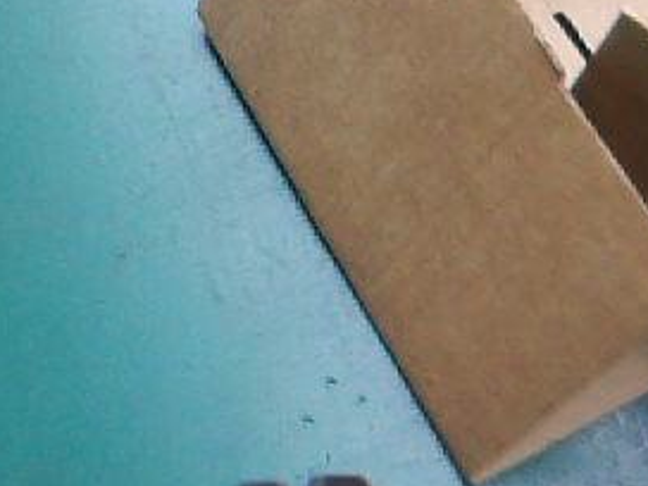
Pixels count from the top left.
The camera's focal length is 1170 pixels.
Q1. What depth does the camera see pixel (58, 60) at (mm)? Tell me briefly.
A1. Looking through the camera, pixel (58, 60) is about 397mm away.

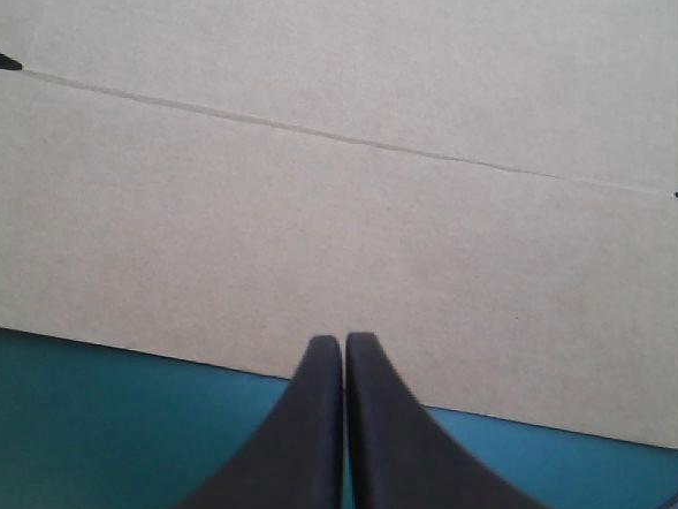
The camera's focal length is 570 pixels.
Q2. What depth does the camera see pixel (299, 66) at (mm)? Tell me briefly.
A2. Looking through the camera, pixel (299, 66) is about 248mm away.

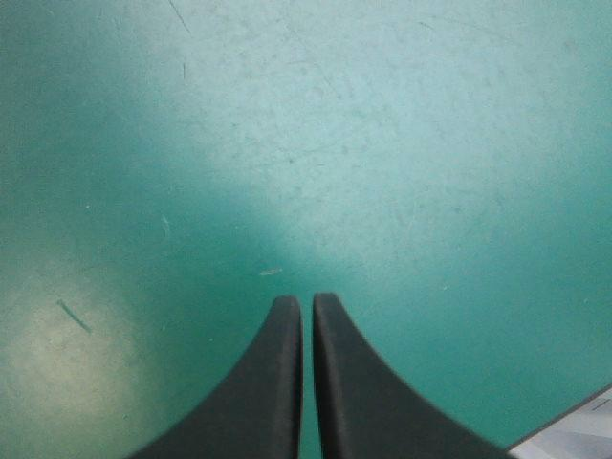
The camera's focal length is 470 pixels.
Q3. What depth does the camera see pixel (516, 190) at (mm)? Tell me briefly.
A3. Looking through the camera, pixel (516, 190) is about 229mm away.

